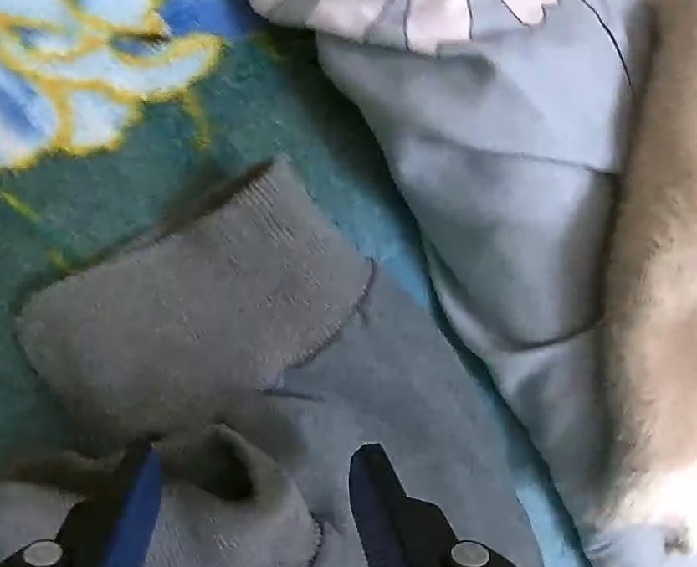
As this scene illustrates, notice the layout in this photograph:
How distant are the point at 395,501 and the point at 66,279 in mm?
119

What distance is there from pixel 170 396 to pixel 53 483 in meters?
0.05

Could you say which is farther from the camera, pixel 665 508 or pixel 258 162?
pixel 665 508

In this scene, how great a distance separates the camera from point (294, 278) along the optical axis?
16.3cm

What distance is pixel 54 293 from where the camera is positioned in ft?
0.47

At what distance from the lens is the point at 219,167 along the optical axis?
174 millimetres

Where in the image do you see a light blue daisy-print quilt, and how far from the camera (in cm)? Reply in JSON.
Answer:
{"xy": [493, 25], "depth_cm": 15.7}

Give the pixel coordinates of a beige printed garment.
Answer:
[694, 251]

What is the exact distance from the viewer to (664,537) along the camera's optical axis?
0.26 m

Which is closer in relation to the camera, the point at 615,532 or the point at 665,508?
the point at 665,508

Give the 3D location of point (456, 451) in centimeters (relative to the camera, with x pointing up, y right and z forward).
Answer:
(-6.7, 4.6, 20.0)

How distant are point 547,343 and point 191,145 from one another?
15.4 cm

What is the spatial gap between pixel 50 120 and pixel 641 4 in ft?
0.86

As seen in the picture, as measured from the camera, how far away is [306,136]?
18.9 cm

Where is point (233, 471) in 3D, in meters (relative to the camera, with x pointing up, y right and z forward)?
(-0.058, -0.034, 0.148)

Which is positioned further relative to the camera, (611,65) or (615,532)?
(615,532)

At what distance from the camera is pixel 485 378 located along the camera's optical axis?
0.748ft

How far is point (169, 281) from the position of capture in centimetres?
15.1

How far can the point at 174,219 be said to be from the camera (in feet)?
0.55
